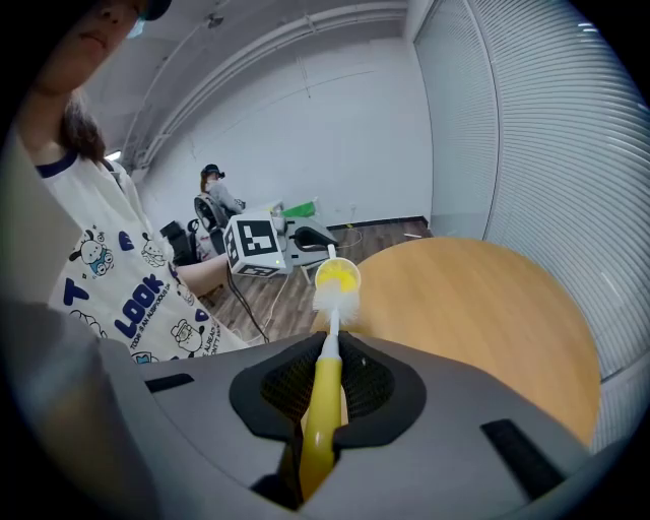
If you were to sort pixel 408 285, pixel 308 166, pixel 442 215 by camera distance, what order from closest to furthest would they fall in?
pixel 408 285
pixel 442 215
pixel 308 166

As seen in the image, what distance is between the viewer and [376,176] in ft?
6.094

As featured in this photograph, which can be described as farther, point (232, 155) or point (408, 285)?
point (232, 155)

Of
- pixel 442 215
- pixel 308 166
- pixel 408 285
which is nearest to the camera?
pixel 408 285

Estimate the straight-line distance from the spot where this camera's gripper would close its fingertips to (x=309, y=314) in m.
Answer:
1.381

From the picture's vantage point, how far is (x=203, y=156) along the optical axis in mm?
2059

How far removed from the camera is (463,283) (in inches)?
15.95

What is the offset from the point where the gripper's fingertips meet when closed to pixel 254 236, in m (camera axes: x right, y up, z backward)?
(-0.097, 0.083, -0.086)

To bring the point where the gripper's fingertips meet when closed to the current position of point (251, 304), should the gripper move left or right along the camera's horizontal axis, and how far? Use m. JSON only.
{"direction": "left", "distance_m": 0.938}

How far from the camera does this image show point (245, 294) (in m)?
1.809

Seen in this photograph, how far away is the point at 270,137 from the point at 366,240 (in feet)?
6.668

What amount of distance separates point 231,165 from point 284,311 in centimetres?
253.5

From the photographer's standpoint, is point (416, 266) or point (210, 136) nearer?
point (416, 266)

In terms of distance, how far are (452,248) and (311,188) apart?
6.779 feet

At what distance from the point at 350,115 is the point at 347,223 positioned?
1.521 meters

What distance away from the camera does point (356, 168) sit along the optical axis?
185.6cm

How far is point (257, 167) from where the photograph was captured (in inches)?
81.84

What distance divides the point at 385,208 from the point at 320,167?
1.099m

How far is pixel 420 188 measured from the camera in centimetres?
175.9

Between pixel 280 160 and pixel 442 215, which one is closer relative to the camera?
pixel 442 215

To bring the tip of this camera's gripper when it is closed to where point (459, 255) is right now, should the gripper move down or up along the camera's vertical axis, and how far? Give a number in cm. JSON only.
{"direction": "up", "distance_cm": 6.4}

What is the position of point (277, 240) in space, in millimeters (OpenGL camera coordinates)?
(-85, 28, -235)

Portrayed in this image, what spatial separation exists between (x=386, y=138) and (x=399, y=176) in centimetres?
50.1

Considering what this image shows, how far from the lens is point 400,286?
1.543ft

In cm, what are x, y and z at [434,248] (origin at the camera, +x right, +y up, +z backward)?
(43.0, 4.1, -57.6)

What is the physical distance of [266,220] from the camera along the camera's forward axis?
213 mm

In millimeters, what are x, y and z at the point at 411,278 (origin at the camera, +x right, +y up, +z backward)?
(270, -70, -483)
